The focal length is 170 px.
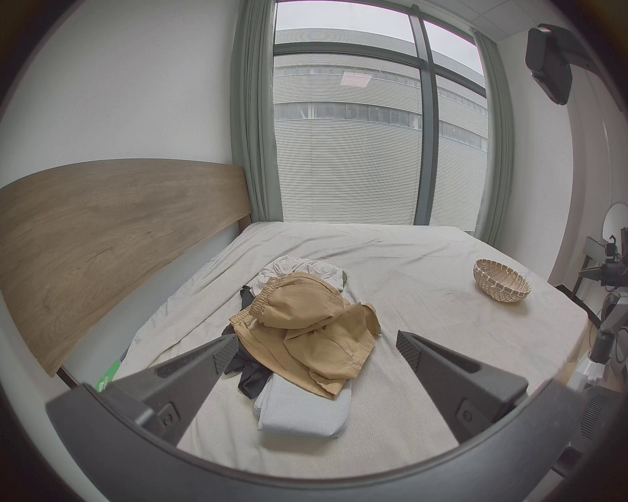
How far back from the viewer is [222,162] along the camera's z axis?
1031mm

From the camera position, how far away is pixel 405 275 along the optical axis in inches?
25.16

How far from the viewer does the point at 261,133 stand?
1.090 meters

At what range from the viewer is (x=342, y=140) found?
1267 mm

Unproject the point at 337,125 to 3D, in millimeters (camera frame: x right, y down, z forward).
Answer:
(206, -1060, 1217)

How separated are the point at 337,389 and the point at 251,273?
530 millimetres

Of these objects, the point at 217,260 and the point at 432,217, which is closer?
the point at 217,260

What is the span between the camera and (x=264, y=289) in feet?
1.151

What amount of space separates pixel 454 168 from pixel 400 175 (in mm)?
566

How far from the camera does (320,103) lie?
3.758ft

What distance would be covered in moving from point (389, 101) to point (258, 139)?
1.186m

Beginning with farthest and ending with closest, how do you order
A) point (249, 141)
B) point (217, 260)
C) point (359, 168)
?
point (359, 168) → point (249, 141) → point (217, 260)

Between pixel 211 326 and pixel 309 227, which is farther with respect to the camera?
pixel 309 227

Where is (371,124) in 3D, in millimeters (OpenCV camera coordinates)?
(497, -1090, 1205)

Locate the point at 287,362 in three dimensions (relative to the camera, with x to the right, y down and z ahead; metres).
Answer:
(-0.050, 0.217, 0.290)

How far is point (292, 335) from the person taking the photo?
32.3 centimetres

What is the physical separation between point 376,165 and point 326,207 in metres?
0.586

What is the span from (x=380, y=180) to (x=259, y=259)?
1.256 meters

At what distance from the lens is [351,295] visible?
545 millimetres

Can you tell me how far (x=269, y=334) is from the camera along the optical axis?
1.096 ft

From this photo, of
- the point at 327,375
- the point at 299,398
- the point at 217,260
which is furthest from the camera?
the point at 217,260

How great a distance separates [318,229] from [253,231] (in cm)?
46.1

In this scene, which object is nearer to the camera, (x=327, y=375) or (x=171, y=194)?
(x=327, y=375)
